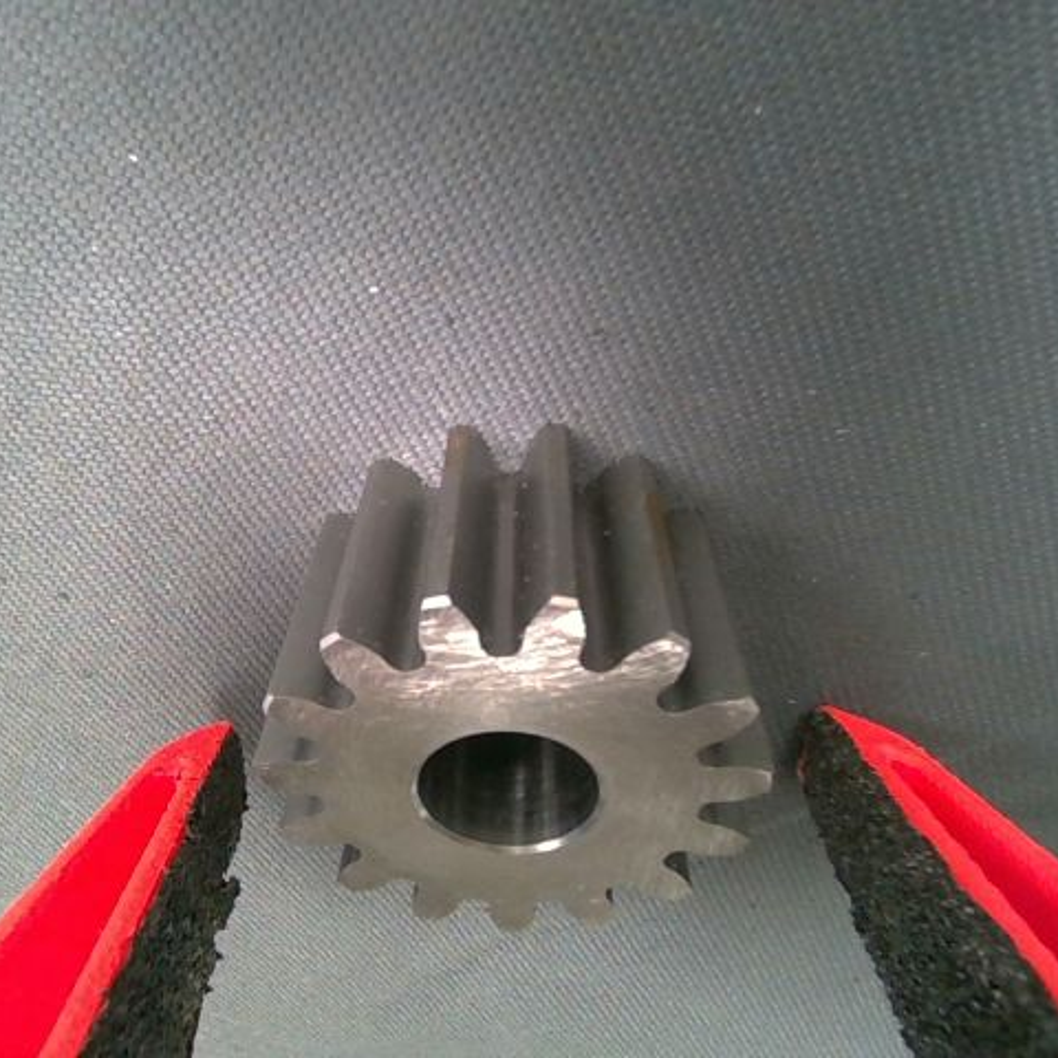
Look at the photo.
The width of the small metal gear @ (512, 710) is 4.2 centimetres.
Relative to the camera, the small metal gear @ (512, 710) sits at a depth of 6.8 centimetres.
